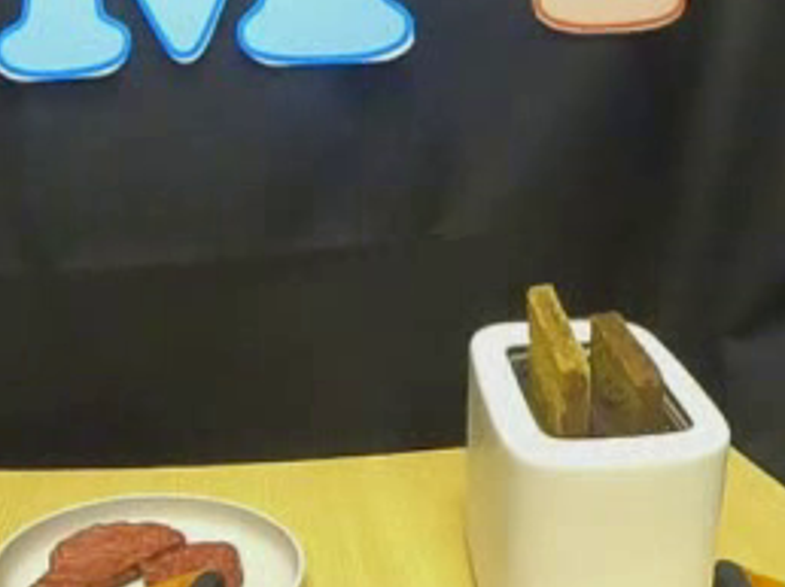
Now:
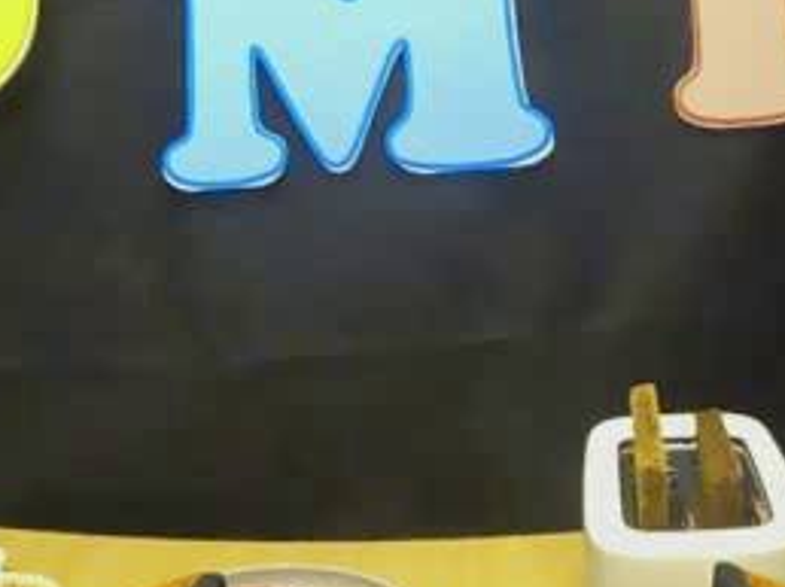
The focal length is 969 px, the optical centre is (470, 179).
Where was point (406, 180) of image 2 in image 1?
[255, 74]
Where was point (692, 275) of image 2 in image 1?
[541, 183]
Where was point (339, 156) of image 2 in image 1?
[186, 46]
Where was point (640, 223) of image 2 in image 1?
[491, 130]
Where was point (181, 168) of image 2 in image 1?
[13, 56]
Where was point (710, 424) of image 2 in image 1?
[608, 328]
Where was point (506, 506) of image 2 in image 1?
[358, 424]
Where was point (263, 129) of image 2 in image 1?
[105, 14]
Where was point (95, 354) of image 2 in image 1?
out of view
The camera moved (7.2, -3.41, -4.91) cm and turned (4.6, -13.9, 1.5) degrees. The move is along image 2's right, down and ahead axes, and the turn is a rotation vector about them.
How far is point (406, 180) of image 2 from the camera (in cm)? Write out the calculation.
Same point in image 1: (255, 74)
Lens distortion: too large to triangulate
Estimated depth ≈ 92.6 cm
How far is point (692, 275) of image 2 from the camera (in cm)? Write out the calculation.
Same point in image 1: (541, 183)
Lens distortion: too large to triangulate
Estimated depth ≈ 96.0 cm
